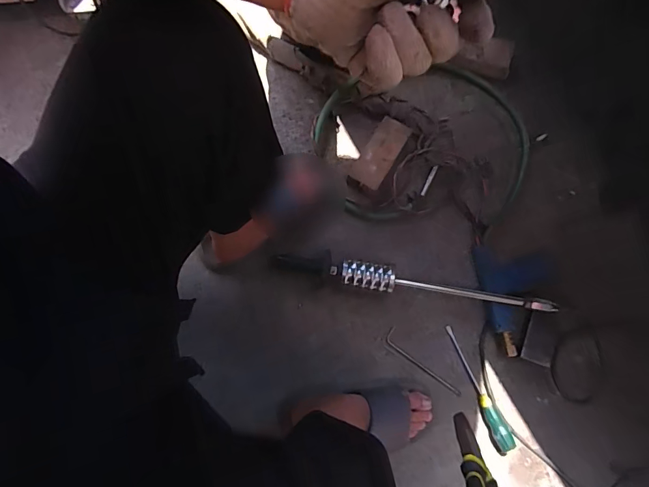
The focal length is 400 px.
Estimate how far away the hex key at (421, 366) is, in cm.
75.5
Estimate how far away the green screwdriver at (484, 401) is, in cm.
73.5
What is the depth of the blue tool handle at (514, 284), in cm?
76.0
